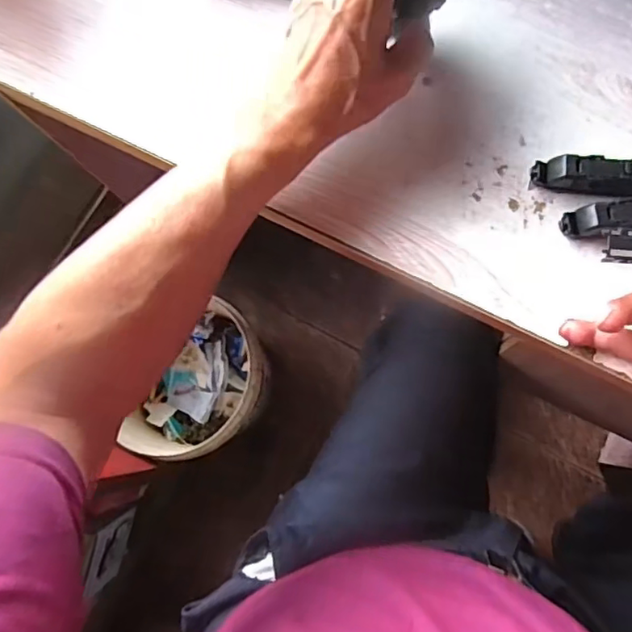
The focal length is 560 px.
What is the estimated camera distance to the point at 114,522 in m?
0.943

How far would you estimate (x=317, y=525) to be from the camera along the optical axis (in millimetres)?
491

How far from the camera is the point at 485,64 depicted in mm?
388

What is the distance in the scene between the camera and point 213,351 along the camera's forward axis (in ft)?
3.491

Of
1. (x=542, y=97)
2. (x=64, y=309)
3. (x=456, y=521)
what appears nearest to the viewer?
(x=64, y=309)

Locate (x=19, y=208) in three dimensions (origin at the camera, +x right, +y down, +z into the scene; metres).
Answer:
(-0.624, -0.231, 1.222)

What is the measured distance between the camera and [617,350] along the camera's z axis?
0.331 metres

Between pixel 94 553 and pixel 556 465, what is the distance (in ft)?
2.584

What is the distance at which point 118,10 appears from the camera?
1.443 feet

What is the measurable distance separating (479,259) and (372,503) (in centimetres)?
25.6

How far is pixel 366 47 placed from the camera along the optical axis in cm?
31.2

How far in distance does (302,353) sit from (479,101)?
2.651 feet

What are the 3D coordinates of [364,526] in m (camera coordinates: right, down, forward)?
(0.042, 0.177, 0.489)

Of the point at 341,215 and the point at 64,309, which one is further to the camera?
the point at 341,215

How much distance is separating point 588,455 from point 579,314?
0.798 metres

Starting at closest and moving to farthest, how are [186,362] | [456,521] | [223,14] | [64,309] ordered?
[64,309] < [223,14] < [456,521] < [186,362]

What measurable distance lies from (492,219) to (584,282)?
72 millimetres

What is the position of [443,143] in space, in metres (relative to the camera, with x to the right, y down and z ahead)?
(0.090, -0.122, 0.382)

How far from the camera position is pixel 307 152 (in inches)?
13.27

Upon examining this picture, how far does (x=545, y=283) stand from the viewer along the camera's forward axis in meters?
0.357

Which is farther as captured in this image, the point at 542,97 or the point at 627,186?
the point at 542,97

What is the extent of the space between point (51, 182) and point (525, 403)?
1081 mm

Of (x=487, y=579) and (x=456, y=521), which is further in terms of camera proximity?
(x=456, y=521)
